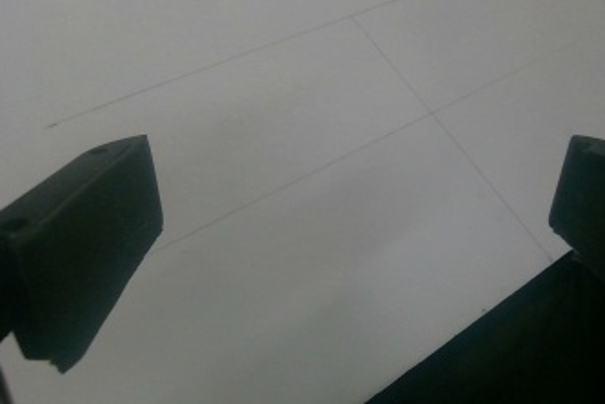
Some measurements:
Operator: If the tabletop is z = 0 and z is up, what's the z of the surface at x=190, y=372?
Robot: 0 mm.
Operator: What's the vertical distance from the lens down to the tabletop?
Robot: 192 mm.
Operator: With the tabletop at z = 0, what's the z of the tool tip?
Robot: 98 mm.
